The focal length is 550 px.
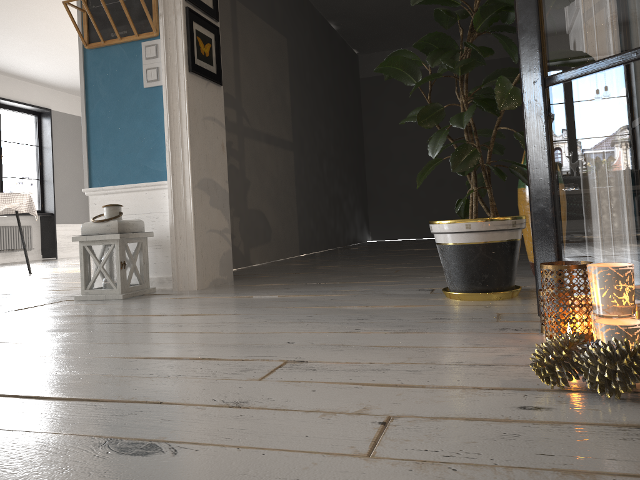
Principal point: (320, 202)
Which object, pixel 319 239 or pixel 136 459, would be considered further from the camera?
pixel 319 239

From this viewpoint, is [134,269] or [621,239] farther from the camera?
[134,269]

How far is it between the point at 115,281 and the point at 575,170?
2.19m

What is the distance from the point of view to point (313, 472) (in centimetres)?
68

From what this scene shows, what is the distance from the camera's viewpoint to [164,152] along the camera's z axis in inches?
120

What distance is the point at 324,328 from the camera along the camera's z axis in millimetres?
1630

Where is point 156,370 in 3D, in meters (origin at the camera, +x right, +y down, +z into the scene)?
(-0.37, 0.38, 1.25)

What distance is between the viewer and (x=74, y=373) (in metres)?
1.27

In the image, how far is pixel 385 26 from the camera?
25.2 feet

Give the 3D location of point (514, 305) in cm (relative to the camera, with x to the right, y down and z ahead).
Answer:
(65, 35, 185)

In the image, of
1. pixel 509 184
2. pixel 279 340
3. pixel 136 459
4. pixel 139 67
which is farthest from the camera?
pixel 509 184

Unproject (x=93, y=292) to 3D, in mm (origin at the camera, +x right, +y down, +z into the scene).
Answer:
(-1134, 450, 2768)

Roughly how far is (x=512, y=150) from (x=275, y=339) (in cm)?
737

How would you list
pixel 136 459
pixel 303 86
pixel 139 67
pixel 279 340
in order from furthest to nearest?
pixel 303 86 → pixel 139 67 → pixel 279 340 → pixel 136 459

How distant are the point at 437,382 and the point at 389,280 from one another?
1785 millimetres

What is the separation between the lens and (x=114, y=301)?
8.67 feet

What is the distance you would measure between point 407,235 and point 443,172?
3.64ft

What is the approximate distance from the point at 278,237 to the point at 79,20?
2.61 meters

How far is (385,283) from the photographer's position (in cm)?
271

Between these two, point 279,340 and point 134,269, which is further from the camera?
point 134,269

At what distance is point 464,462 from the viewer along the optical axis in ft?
2.27

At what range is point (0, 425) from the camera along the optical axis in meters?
0.94

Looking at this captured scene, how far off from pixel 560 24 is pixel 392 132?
23.9 ft
